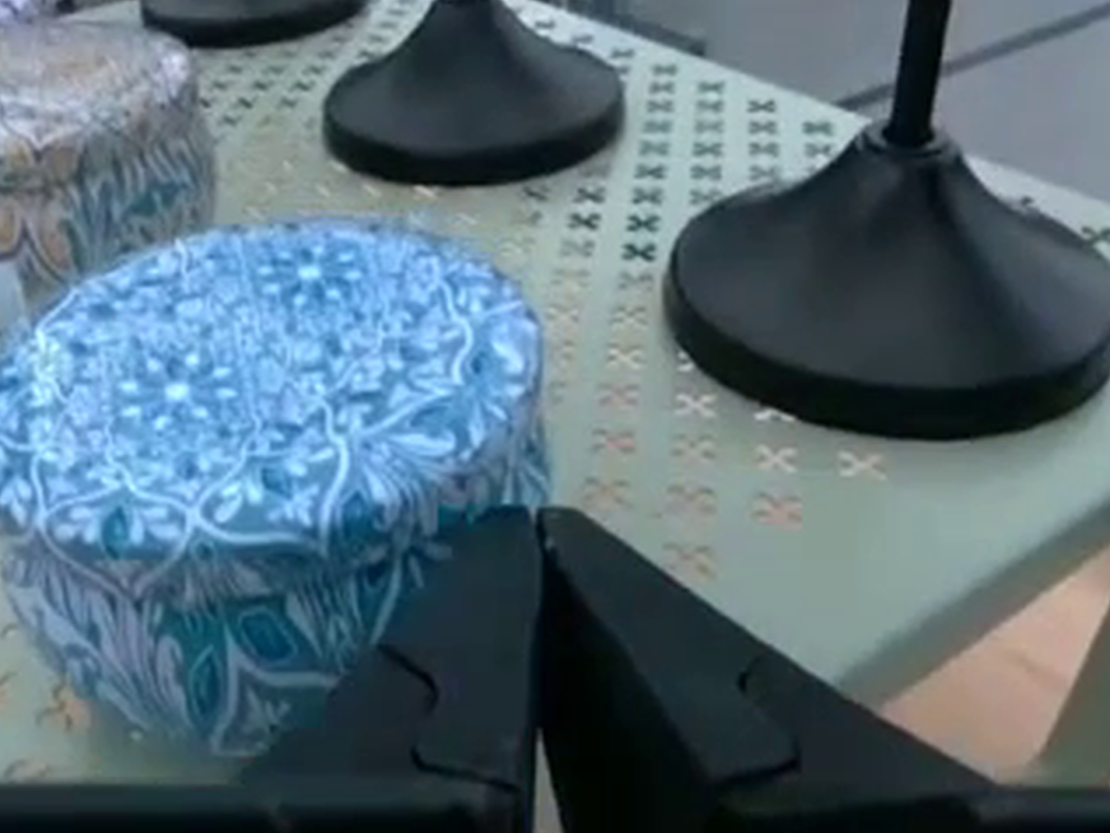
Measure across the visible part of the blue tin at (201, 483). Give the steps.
True size ~ 6.0 cm
Endpoints: (32, 634), (464, 251)
Size in pixels = sqrt((464 - 32)**2 + (634 - 251)**2) = 577 px
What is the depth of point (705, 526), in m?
0.144
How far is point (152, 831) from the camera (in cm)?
3.5
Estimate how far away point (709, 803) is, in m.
0.058
